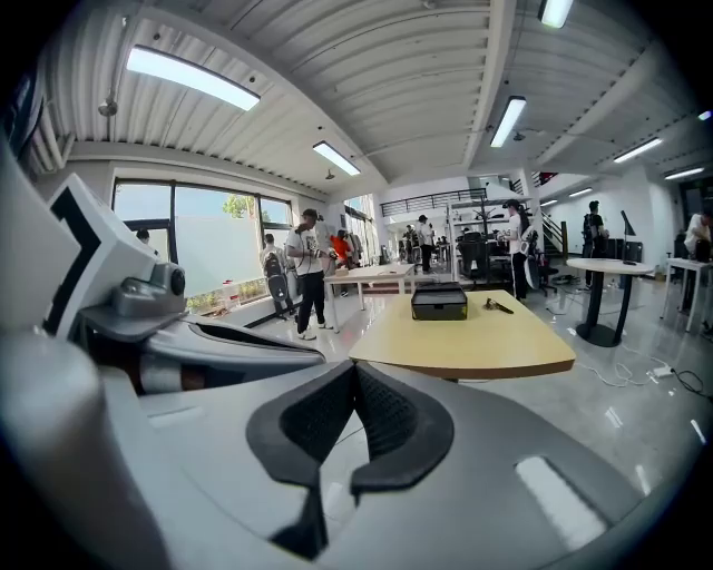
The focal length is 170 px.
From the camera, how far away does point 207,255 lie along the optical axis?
10930 mm

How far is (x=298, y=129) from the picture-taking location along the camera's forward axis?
9005 mm

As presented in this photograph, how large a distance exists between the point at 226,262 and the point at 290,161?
10.41 m

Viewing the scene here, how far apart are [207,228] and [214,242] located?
125.3 cm

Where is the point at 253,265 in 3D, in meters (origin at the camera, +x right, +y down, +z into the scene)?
(-9.624, -1.481, 14.488)

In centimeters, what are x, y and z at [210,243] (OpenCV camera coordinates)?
(-1183.4, -309.2, 1106.4)

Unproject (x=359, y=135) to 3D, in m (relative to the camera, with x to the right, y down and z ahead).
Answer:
(0.293, -11.285, 10.635)

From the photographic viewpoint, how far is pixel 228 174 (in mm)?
10564

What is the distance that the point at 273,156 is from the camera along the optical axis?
11326 millimetres

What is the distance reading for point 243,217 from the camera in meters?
13.64

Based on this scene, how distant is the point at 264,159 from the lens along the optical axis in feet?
37.49

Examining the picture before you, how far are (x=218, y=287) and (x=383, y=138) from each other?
18158mm

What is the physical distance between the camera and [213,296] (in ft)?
36.72

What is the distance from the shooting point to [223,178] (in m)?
10.39

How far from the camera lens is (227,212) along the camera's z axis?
12.31 m
